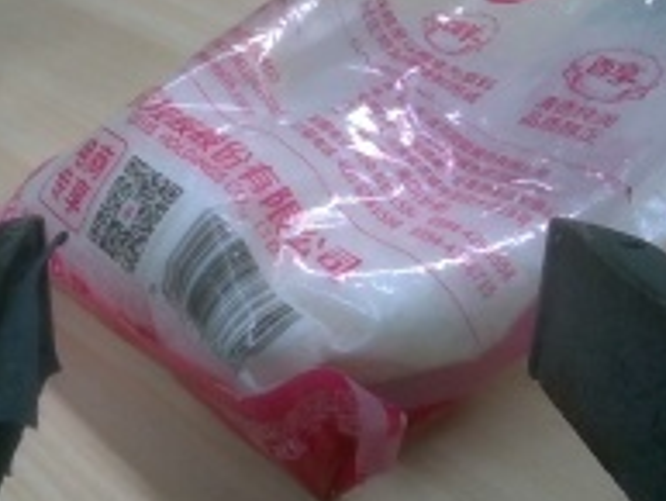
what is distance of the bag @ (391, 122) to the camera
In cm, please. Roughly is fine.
The camera is 18 cm from the bag @ (391, 122).
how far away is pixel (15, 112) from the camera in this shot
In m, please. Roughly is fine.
Somewhere near 0.26 m.
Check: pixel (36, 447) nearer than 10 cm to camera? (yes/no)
No
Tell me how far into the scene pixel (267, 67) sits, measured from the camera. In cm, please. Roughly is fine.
Estimated at 18 cm.
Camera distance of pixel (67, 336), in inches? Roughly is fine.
Its depth is about 7 in.
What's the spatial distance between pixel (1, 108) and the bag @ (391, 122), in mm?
Estimated: 157 mm.
